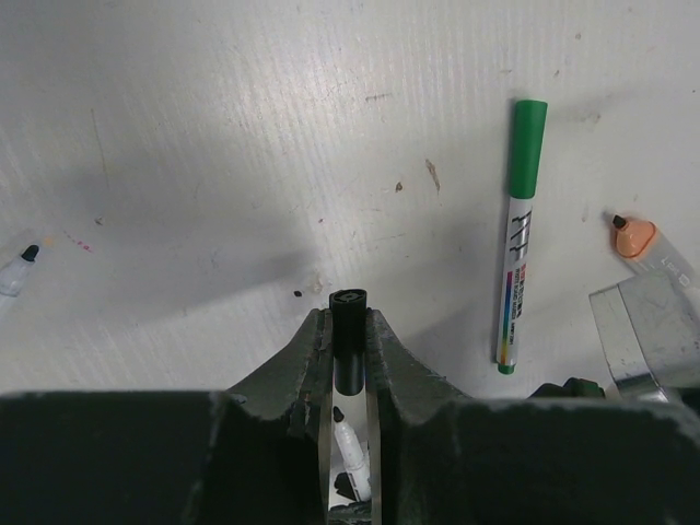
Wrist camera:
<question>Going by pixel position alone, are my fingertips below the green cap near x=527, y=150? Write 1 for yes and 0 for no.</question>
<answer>1</answer>
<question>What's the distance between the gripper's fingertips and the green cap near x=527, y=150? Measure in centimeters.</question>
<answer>11 centimeters</answer>
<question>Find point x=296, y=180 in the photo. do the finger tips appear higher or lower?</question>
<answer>lower</answer>
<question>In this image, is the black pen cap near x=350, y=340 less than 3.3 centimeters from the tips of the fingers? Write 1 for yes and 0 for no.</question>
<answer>1</answer>
